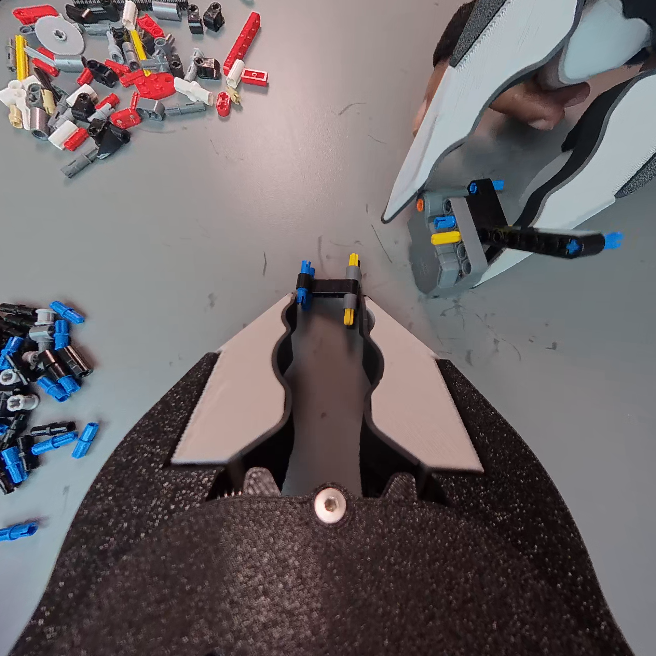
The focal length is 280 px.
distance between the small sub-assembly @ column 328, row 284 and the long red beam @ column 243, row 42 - 18.0 cm
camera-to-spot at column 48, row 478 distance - 12.8 cm
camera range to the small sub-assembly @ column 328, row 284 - 14.6 cm
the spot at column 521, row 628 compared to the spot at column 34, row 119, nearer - the spot at column 521, row 628
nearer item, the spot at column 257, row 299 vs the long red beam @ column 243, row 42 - the spot at column 257, row 299
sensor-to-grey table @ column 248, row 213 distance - 16.5 cm
